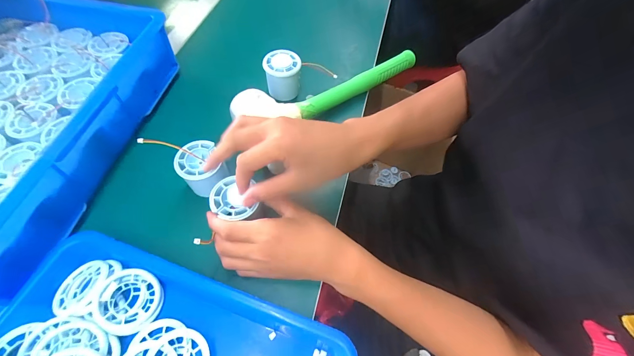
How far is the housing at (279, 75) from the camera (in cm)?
43.6
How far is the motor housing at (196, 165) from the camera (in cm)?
35.3
